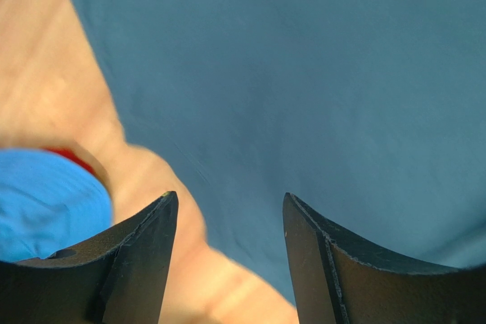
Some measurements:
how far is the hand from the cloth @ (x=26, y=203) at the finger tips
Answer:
247 millimetres.
